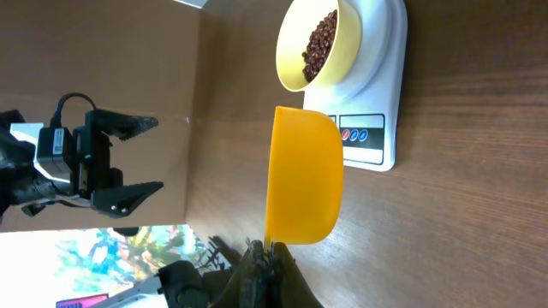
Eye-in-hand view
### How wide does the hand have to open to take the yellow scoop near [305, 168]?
That'd be about 2.9 centimetres.

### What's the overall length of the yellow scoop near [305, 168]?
Estimated 5.4 centimetres.

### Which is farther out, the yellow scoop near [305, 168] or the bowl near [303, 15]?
The bowl is further away.

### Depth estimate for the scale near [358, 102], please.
Close to 32.2 centimetres.

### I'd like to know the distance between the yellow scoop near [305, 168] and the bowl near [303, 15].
30.6 centimetres or so.

